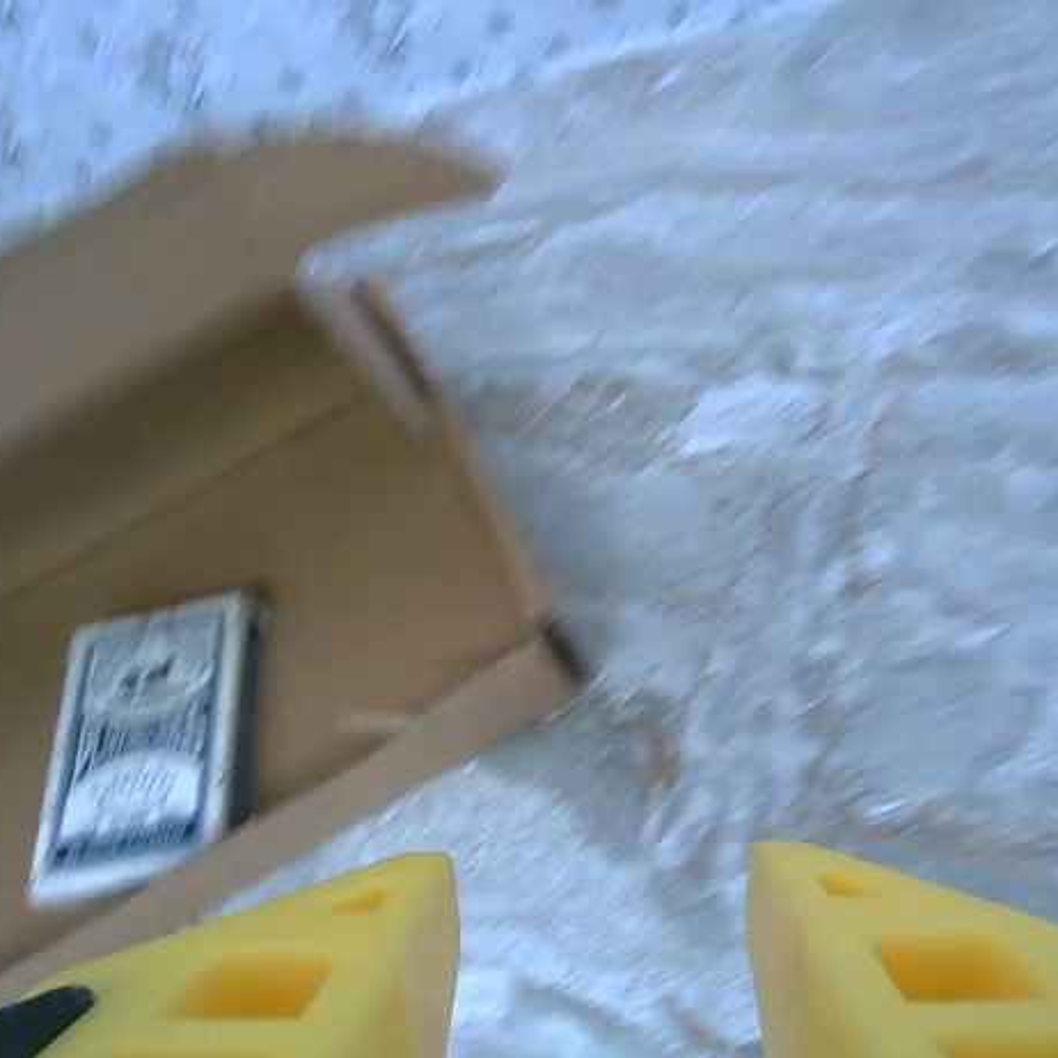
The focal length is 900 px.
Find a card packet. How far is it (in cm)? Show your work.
Location: (145, 745)
Endpoints: (133, 885), (179, 605)
Apparent span = sqrt((179 - 133)**2 + (885 - 605)**2) = 284 px
Physical span ~ 9.3 cm
Depth = focal length * physical span / apparent span = 900 * 9.3 / 284 = 29.5 cm
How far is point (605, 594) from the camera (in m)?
0.297
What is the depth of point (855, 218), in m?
0.351
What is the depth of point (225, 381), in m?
0.343
